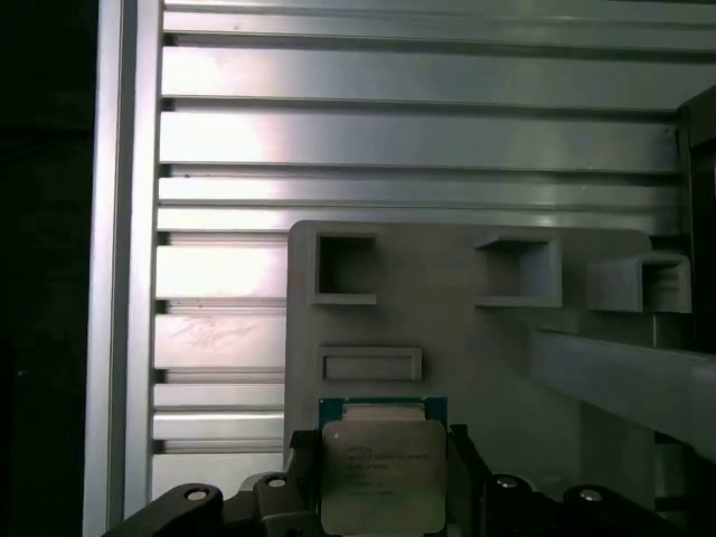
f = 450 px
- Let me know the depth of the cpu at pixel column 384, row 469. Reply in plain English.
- In this image, the depth of the cpu at pixel column 384, row 469 is roughly 5.9 inches.
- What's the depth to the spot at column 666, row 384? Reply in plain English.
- Along the camera's viewing axis, the spot at column 666, row 384 is 5.9 inches out.
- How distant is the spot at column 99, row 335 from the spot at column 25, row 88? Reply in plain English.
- From the spot at column 25, row 88 to the spot at column 99, row 335 it is 44.6 inches.
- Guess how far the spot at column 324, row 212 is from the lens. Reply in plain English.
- Measured from the camera, the spot at column 324, row 212 is 10.4 inches away.
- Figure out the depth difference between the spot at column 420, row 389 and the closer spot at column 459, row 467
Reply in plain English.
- Along the optical axis, the spot at column 420, row 389 is offset behind the spot at column 459, row 467 by 4.6 inches.
